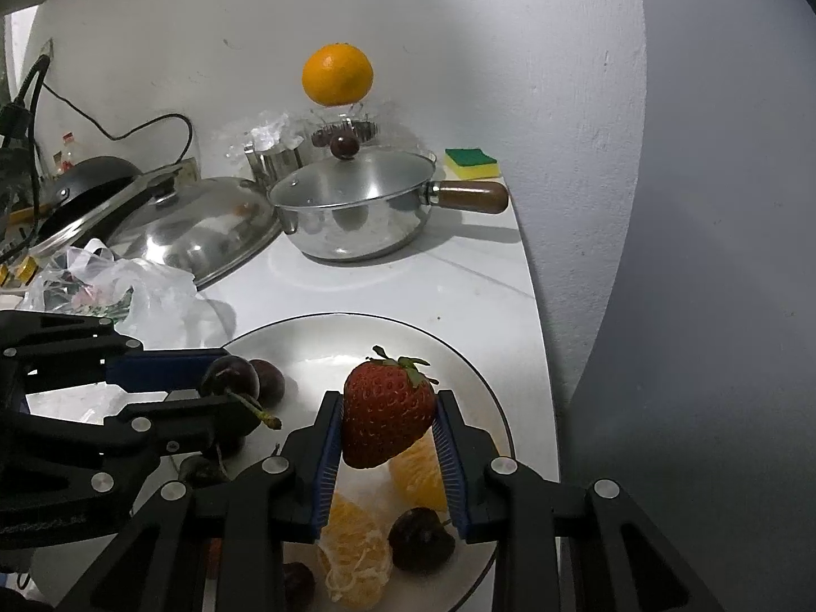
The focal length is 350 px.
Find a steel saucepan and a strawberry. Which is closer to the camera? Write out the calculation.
Steel saucepan: pixel (350, 206), depth ≈ 26.8 cm
Strawberry: pixel (387, 399), depth ≈ 10.5 cm
Comparison: 10.5 < 26.8
Answer: strawberry
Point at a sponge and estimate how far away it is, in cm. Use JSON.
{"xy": [469, 162], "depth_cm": 46.3}
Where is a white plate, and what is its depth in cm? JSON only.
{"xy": [315, 350], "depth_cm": 20.7}
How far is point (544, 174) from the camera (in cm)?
52.2
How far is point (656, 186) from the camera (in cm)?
26.6
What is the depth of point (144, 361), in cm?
11.8
